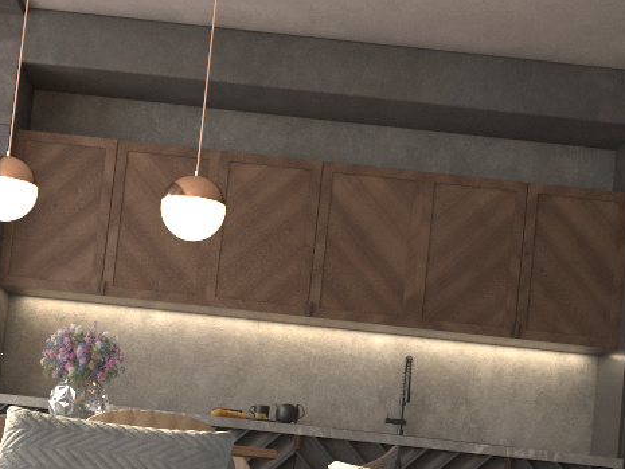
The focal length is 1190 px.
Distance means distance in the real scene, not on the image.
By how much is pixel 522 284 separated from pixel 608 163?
3.37 ft

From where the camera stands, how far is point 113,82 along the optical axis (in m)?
6.72

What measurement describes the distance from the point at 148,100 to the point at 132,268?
3.56 ft

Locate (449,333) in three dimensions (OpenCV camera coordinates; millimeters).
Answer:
(754, 550, 6571)

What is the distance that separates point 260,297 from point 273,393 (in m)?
0.61

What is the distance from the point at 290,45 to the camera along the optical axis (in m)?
6.60

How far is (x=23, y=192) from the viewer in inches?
170

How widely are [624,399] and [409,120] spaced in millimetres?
1961

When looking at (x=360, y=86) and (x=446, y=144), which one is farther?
(x=446, y=144)

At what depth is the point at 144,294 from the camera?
21.1ft

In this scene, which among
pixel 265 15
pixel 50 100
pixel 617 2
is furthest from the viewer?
pixel 50 100

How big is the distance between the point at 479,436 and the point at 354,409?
73cm

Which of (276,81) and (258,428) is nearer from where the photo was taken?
(258,428)

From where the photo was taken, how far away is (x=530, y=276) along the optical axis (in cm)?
657

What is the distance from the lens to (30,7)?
6558mm

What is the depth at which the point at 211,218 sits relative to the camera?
433 cm

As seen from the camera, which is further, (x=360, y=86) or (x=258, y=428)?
(x=360, y=86)

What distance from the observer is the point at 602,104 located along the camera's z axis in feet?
21.8

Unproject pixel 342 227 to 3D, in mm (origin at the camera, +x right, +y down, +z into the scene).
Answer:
(159, -32, 6568)

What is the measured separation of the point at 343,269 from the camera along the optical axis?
21.4 feet

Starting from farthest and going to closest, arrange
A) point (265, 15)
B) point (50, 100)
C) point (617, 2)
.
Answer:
1. point (50, 100)
2. point (265, 15)
3. point (617, 2)

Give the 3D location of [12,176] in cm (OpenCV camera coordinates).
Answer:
(-108, -21, 429)

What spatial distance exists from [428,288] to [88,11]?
237 cm
